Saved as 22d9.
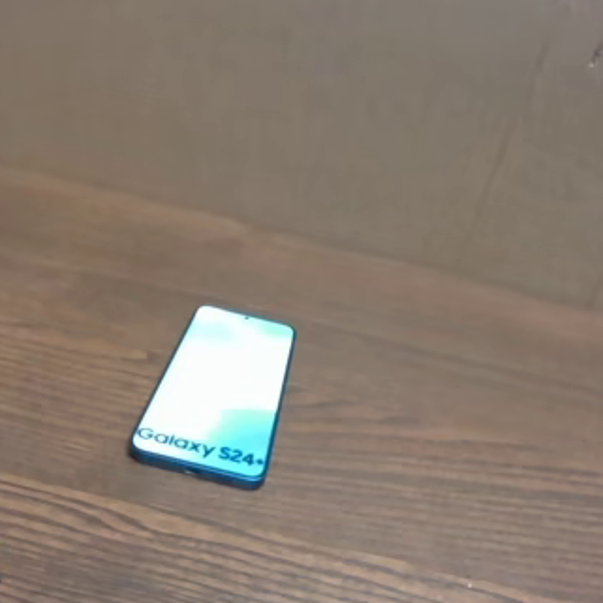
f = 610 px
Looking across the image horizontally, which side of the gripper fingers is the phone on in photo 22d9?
left
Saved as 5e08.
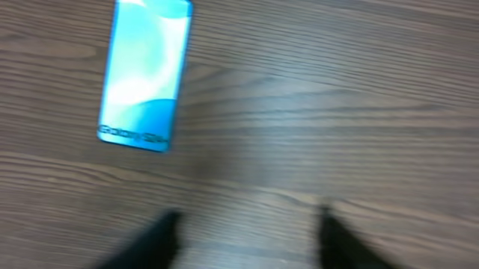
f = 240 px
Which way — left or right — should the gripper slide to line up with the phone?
left
